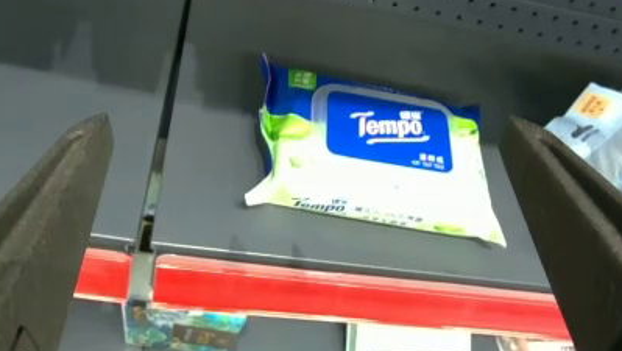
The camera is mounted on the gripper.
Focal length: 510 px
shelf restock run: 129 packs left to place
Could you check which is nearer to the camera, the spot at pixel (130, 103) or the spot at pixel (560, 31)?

The spot at pixel (130, 103).

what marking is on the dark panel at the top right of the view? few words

rows of small holes

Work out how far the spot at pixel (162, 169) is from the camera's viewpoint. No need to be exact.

374 millimeters.

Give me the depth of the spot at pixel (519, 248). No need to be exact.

433 millimeters.

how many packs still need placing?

129 packs

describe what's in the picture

A blue, white and green Tempo pack lies on a dark grey store shelf with a red front strip, between two dark gripper fingers.

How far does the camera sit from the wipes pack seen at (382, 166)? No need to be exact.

375 millimeters.

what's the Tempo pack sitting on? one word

Shelf

